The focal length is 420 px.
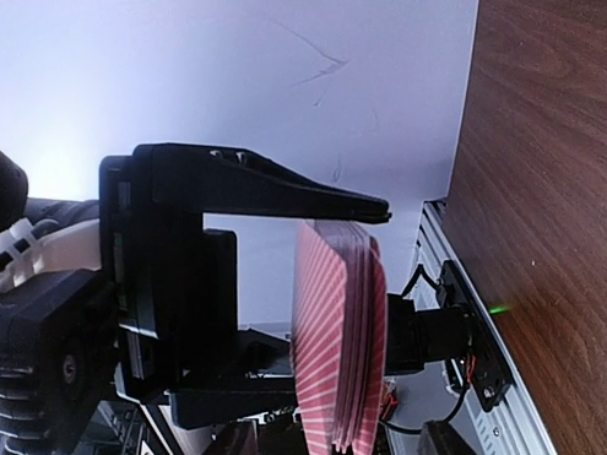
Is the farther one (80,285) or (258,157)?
(258,157)

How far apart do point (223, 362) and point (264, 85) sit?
404 mm

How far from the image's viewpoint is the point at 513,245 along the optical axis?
0.370 meters

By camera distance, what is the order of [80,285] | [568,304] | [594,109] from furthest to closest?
1. [568,304]
2. [594,109]
3. [80,285]

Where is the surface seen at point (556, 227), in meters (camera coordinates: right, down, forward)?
(0.207, 0.001, 0.299)

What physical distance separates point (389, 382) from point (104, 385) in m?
0.799

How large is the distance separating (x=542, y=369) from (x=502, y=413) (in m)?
0.097

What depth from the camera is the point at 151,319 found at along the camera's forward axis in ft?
0.466

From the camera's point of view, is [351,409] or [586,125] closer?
[351,409]

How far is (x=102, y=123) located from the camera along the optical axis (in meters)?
0.516

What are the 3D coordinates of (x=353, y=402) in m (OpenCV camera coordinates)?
(0.012, 0.044, 0.099)

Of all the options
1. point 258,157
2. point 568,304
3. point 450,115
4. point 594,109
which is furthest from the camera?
point 450,115

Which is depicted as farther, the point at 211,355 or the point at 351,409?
the point at 211,355

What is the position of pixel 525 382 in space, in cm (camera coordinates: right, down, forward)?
(21.0, 15.0, 34.0)

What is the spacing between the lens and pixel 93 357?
0.324 feet

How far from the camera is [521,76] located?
0.328 metres

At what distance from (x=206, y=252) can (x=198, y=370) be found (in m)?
0.053

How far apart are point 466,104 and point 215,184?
408 mm

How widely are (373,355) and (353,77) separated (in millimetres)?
458

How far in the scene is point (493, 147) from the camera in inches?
15.67

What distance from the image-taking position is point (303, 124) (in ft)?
1.747

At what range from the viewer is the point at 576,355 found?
266mm

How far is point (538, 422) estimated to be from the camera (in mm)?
310
